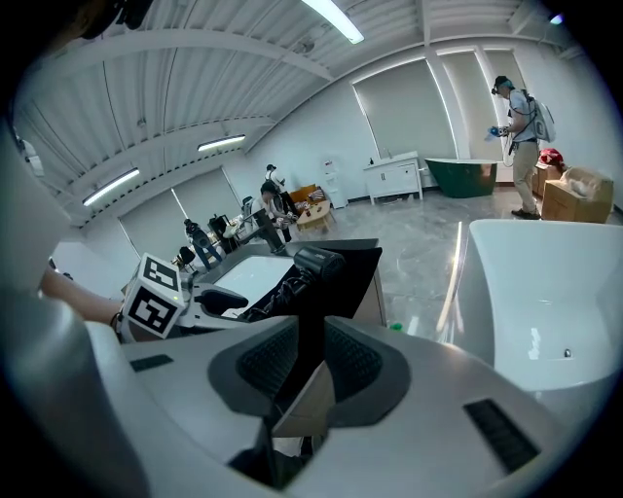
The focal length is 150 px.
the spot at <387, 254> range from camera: 1.47m.
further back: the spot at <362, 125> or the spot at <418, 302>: The spot at <362, 125>.
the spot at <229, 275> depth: 0.62m.
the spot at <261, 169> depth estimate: 4.46m.
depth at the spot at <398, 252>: 1.42m.
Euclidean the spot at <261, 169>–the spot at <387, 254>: 4.72m.
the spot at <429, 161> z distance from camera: 1.81m.
